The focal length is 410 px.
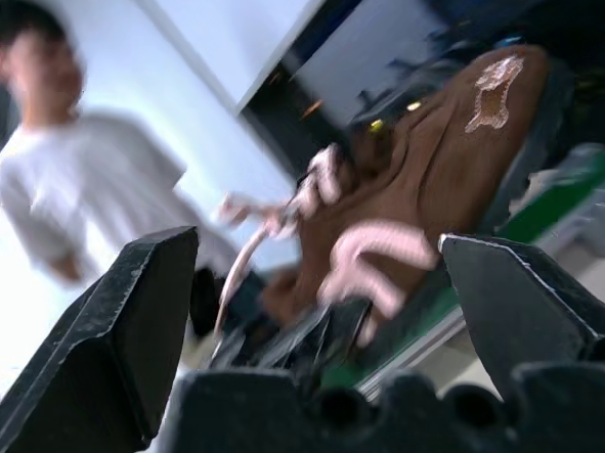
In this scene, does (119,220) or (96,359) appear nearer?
(96,359)

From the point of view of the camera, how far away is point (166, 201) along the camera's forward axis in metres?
0.973

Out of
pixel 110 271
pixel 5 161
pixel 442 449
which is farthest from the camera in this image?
pixel 5 161

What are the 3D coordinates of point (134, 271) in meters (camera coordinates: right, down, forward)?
(-0.029, 0.008, 0.069)

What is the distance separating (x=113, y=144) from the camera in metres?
0.941

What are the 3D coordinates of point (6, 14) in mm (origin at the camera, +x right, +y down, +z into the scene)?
(-637, -457, 841)

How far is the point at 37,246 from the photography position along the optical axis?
88.6 cm

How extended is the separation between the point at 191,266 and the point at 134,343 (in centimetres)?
3.7

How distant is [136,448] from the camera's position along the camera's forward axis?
7.1 centimetres

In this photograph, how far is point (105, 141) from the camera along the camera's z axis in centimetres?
93.4

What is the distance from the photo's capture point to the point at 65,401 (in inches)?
2.20

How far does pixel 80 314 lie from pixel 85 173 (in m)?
0.957

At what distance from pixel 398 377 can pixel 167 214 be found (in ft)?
3.180

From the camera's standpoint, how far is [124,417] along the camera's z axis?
67 mm

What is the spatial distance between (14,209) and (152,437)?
0.993 metres

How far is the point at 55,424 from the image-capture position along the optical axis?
0.054 m

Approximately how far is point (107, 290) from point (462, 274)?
0.256 feet

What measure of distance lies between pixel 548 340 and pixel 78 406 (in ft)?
0.246

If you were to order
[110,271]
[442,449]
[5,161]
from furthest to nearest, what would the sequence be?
[5,161], [110,271], [442,449]

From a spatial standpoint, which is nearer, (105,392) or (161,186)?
(105,392)

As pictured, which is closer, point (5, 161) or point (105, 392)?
point (105, 392)

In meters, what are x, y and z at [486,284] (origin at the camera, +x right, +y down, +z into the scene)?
(0.039, 0.012, 0.087)

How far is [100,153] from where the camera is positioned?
3.011 feet
